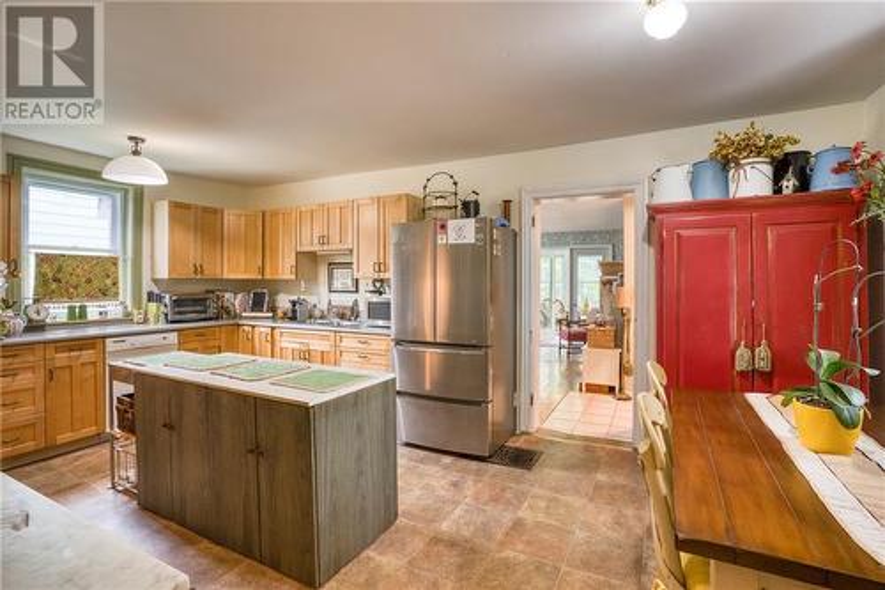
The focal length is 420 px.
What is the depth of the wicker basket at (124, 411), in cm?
256.8
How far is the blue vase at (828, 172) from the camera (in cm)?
239.3
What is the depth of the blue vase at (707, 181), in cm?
269.3
